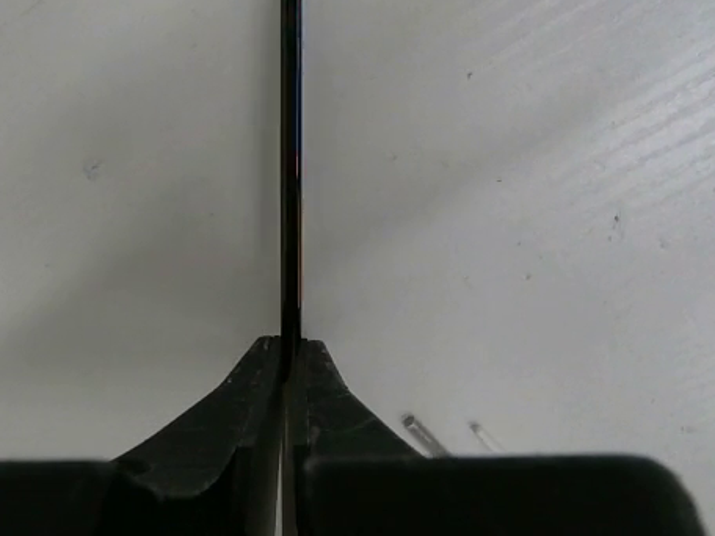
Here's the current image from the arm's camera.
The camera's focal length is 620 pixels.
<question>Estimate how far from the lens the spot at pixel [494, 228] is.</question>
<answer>Maybe 14.4 centimetres.</answer>
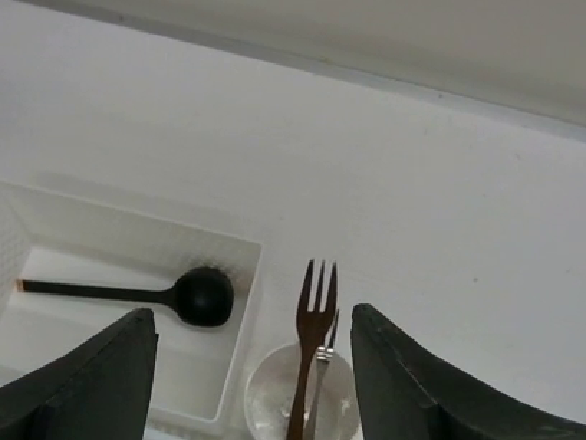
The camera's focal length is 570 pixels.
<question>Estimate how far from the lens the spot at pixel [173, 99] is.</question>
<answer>Maybe 54.3 centimetres.</answer>
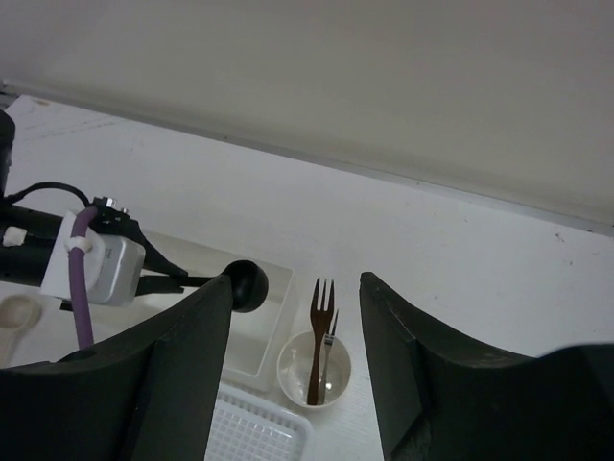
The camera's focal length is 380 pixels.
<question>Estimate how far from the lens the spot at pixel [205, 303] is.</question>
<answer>Maybe 11.2 centimetres.</answer>
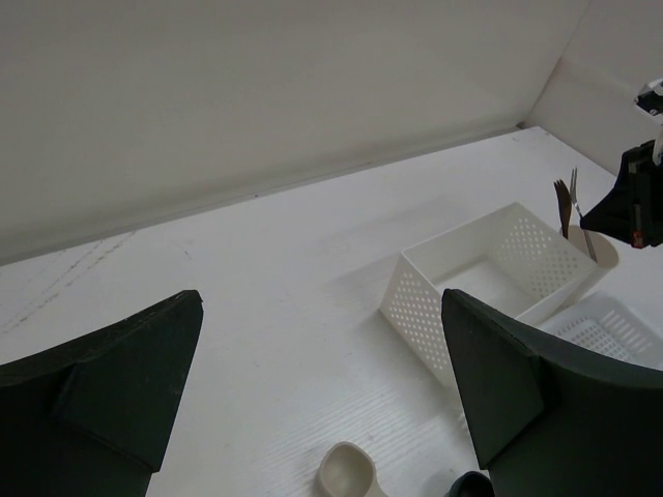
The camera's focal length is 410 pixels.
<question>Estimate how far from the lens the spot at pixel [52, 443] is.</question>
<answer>Maybe 7.3 centimetres.</answer>
